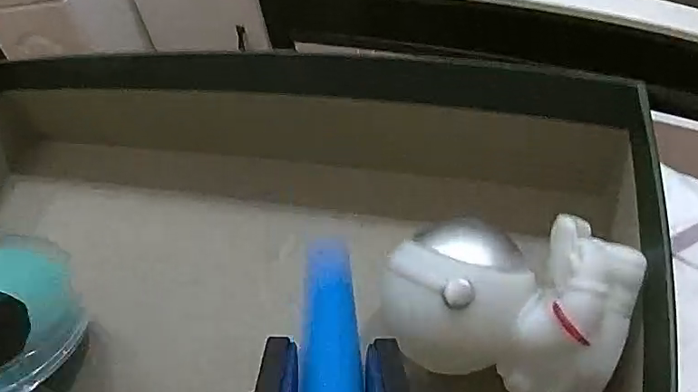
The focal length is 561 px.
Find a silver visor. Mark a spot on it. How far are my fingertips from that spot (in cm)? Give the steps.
Where the fingertips would meet: at (331, 371), depth ≈ 12.9 cm
Silver visor: at (471, 253), depth ≈ 13.7 cm
Ahead = object depth − fingertip depth = 13.7 − 12.9 = 0.8 cm
Right of the fingertips ≈ 3.5 cm
Down from the fingertips ≈ -2.8 cm
Straight-line distance = √(ahead² + right² + down²) = √(0.8² + 3.5² + (-2.8)²) = 4.6 cm
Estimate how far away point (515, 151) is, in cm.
18.2
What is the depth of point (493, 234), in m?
0.141
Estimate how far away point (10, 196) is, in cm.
24.3
